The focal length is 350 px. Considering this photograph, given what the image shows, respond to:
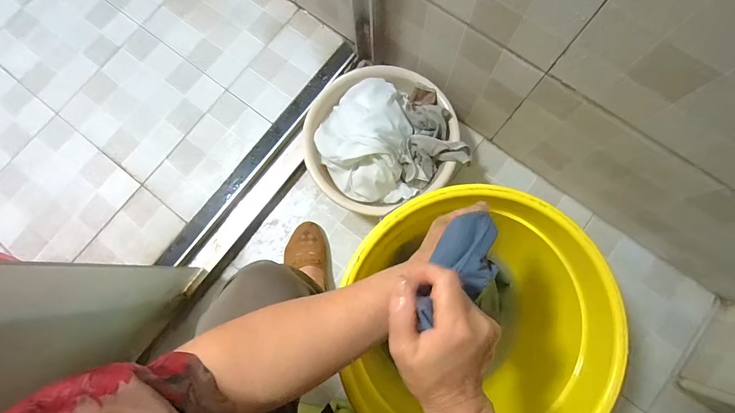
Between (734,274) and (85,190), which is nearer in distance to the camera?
(734,274)

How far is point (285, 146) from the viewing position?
0.795 meters

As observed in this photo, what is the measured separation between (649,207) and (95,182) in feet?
3.792

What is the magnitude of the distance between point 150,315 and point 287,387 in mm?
521

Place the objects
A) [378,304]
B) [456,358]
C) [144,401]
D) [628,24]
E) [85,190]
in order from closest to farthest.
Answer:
[144,401] < [456,358] < [378,304] < [628,24] < [85,190]

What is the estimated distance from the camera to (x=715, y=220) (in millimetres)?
593

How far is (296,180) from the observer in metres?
0.824

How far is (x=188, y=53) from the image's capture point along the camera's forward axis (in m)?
0.855

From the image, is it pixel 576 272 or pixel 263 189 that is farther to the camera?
pixel 263 189

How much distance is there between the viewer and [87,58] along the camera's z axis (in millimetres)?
866

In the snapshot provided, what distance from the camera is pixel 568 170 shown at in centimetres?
74.2

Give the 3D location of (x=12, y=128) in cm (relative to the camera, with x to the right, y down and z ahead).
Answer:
(-83.7, -18.4, 82.2)

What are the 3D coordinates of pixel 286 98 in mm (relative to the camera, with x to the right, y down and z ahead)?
(-194, -260, 836)

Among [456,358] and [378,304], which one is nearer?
[456,358]

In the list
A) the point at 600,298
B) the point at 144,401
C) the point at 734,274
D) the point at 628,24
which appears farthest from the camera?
the point at 734,274

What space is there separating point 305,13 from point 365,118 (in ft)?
1.242

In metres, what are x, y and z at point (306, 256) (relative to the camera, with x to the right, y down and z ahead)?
(-0.132, 0.107, 0.749)

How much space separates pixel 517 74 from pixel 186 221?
73.3 cm

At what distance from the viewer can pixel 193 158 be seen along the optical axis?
2.647 feet

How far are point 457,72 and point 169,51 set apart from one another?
699 mm

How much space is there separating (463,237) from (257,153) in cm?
60.8

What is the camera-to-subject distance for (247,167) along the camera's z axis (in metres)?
0.792

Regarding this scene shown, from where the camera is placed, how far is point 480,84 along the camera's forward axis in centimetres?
66.6
